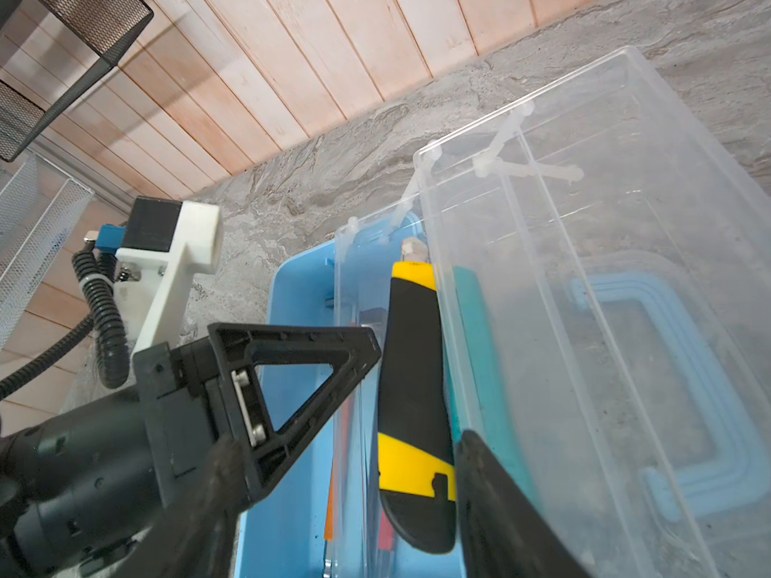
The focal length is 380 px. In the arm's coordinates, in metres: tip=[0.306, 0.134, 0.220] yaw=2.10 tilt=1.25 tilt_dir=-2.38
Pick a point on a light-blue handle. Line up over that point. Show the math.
Light-blue handle: at (735, 477)
Going straight down, the gripper lands at: (540, 529)
Error right in the picture ≈ 0.098 m
Error up in the picture ≈ 0.015 m
Picture right, in the arm's axes = (cos(yaw), sin(yaw)) = (cos(2.10), sin(2.10)) = (-0.505, 0.863)
Picture up, in the arm's axes = (-sin(yaw), cos(yaw)) = (-0.863, -0.505)
Move = error right · picture right + error up · picture up = 0.098 · (-0.505, 0.863) + 0.015 · (-0.863, -0.505) = (-0.062, 0.077) m
Goal = tip + move = (0.306, 0.134) + (-0.062, 0.077) = (0.244, 0.211) m
Distance to move = √((-0.062)² + 0.077²) = 0.099 m
Lined up before moving (within 0.02 m)? 0.099 ≥ 0.02, so no
